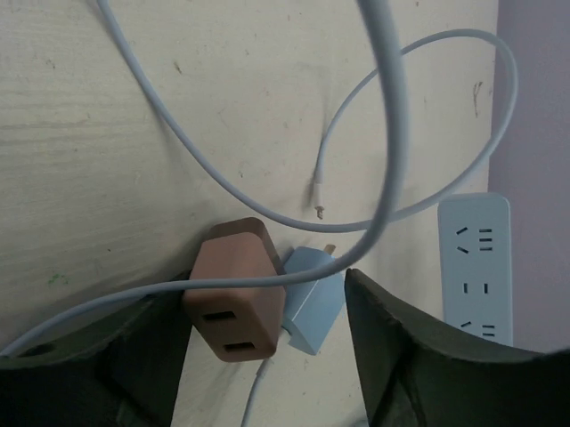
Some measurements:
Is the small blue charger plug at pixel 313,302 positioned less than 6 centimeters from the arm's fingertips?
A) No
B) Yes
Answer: B) Yes
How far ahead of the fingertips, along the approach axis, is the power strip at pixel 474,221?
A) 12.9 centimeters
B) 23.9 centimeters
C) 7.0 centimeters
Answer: C) 7.0 centimeters
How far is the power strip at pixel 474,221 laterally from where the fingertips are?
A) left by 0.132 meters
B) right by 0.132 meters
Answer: B) right by 0.132 meters
